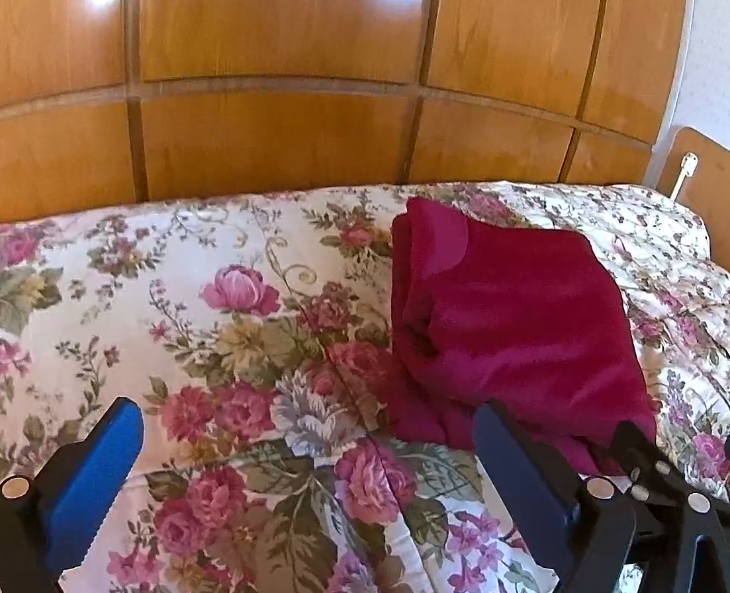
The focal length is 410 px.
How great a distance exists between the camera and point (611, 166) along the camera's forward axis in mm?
781

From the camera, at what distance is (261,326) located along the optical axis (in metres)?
0.305

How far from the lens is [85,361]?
9.48 inches

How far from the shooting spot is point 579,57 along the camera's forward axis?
1.846ft

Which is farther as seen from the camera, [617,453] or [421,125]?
[421,125]

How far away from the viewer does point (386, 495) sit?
0.212 metres

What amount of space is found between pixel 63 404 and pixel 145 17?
393mm

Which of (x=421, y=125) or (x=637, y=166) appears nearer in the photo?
(x=421, y=125)

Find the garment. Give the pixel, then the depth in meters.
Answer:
(507, 324), 0.248 meters

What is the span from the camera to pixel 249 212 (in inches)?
17.06

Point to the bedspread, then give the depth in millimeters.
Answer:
[43,311], 263 millimeters

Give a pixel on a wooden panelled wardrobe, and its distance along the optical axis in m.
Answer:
(242,14), 0.353 m

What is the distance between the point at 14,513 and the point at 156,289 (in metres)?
0.293

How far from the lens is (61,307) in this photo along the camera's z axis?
0.273 metres

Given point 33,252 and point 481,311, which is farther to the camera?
point 33,252

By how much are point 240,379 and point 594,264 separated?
1.058 ft

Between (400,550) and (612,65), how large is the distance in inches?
34.16

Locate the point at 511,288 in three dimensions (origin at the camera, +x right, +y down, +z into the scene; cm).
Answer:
(10.7, -0.5, 28.2)

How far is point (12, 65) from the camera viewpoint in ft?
0.880

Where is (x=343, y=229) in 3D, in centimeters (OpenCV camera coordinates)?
(-2.3, -7.2, 43.2)
